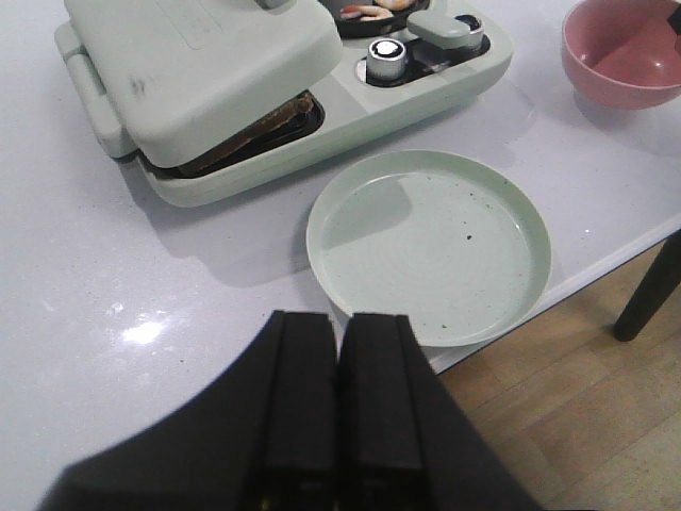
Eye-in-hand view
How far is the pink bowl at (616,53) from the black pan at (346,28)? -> 275 mm.
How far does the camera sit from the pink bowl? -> 526 mm.
